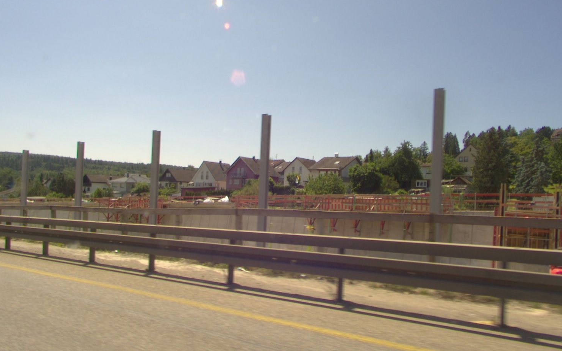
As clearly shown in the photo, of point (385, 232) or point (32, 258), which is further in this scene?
point (385, 232)

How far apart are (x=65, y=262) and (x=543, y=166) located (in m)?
54.3

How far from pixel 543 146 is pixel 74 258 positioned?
56.9m

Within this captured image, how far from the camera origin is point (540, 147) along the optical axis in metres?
50.5

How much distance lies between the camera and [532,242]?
84.4 feet

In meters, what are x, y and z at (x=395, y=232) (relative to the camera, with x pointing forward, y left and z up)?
(29.77, -8.99, -4.37)

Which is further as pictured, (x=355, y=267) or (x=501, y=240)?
(x=355, y=267)

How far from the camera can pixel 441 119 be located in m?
9.28

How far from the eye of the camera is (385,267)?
29405 mm

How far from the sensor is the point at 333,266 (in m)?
31.2

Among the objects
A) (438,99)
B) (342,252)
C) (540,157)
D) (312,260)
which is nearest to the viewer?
(342,252)

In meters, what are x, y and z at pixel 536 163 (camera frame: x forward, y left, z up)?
(49.68, -32.59, 1.43)

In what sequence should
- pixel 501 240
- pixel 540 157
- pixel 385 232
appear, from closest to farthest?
1. pixel 501 240
2. pixel 385 232
3. pixel 540 157

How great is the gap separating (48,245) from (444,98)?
1053 cm

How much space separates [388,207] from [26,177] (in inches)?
968

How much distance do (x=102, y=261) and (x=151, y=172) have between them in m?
6.24

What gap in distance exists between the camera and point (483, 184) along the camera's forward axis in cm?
4935

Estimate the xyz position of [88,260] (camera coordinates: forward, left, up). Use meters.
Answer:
(8.48, 4.50, -1.91)

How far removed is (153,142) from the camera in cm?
1421

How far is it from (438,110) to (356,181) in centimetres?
7011

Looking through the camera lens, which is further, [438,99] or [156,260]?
[438,99]

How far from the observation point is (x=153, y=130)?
14.1 metres

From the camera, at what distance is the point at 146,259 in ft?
28.3
